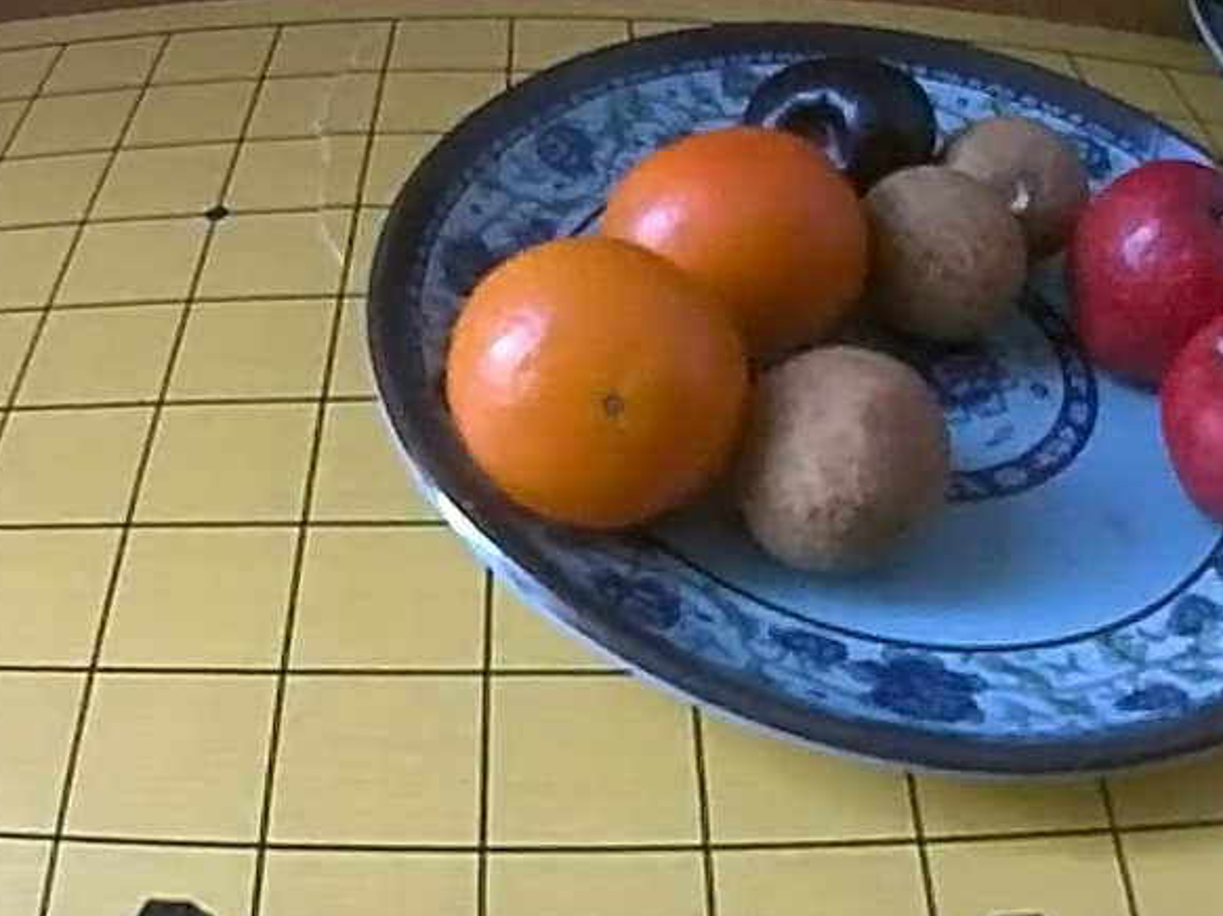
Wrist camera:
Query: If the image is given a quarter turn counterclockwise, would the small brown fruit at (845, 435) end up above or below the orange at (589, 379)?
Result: Above.
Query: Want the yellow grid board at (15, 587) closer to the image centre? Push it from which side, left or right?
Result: Left.
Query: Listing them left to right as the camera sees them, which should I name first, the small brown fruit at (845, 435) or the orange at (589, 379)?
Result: The orange.
